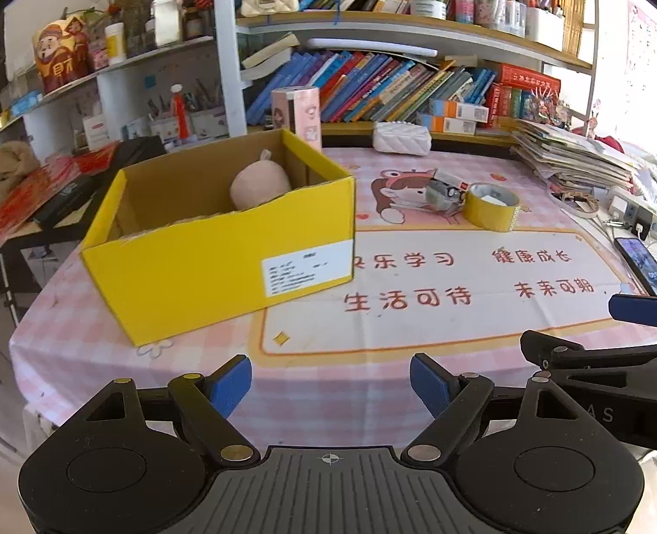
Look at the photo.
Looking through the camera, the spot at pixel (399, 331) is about 27.9 centimeters away.
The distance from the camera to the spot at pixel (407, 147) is 62.7 centimeters.
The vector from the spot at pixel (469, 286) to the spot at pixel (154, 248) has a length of 30.4 centimeters.
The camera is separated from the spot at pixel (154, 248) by 21.9 centimeters.
